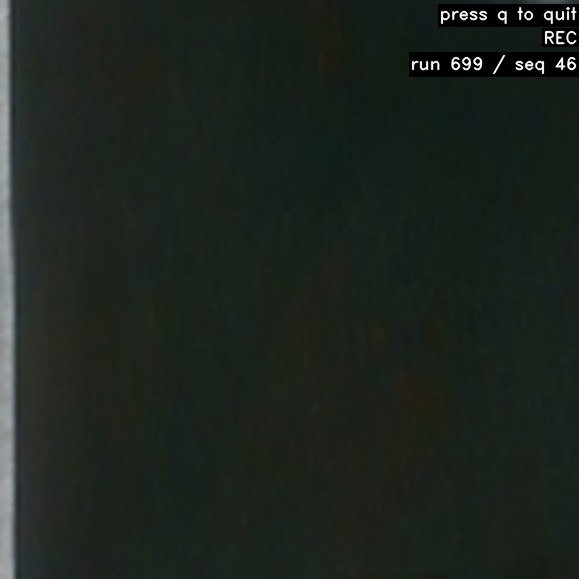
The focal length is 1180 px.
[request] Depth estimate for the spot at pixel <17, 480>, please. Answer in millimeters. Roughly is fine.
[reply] It's about 441 mm away.
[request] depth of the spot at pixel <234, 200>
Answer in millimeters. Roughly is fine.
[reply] Estimated at 458 mm.
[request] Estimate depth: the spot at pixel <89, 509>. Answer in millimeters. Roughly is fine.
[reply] About 440 mm from the camera.
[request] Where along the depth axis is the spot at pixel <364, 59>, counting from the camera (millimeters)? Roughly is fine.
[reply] 467 mm from the camera.
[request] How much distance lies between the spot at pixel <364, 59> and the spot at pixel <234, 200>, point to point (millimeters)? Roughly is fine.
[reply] Somewhere around 64 mm.
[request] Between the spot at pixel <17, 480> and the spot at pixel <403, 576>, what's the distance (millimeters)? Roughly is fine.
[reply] 144 mm or so.
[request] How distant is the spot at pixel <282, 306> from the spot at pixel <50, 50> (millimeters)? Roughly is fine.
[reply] 112 mm
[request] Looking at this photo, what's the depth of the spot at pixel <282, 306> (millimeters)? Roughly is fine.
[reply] Estimated at 453 mm.
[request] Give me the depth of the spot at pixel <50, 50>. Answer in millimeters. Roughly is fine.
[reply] I'd estimate 464 mm.
